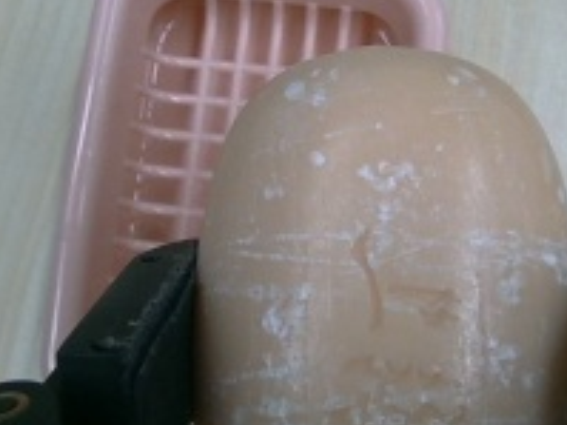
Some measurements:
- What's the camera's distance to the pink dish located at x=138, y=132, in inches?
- ~6in
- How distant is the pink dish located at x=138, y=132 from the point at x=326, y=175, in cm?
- ~9cm
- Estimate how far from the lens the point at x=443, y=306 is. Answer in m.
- ~0.07m
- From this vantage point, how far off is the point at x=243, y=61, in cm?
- ~17cm
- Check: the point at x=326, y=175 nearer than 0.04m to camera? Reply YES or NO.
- NO
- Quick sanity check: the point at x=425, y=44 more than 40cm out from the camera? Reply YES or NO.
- NO
